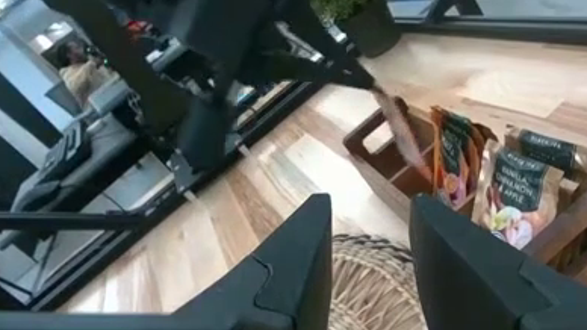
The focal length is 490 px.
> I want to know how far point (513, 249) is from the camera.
It's about 0.077 meters away.
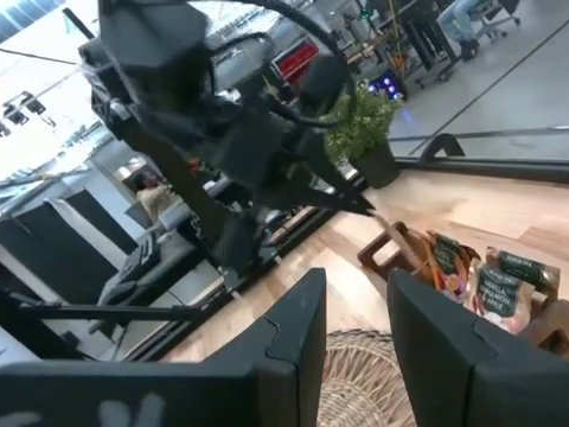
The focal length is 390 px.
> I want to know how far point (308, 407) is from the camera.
It's about 0.071 meters away.
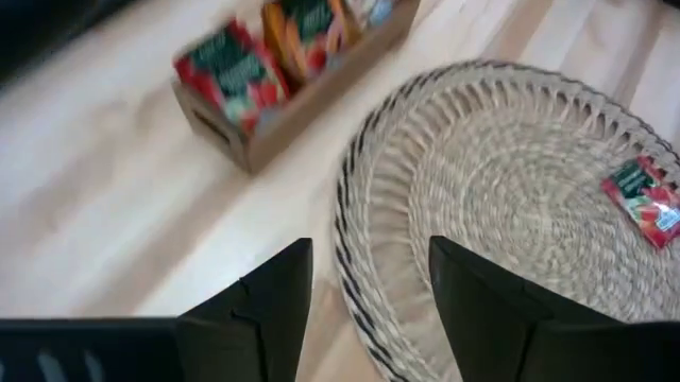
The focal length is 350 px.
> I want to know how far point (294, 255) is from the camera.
It's about 0.090 meters away.
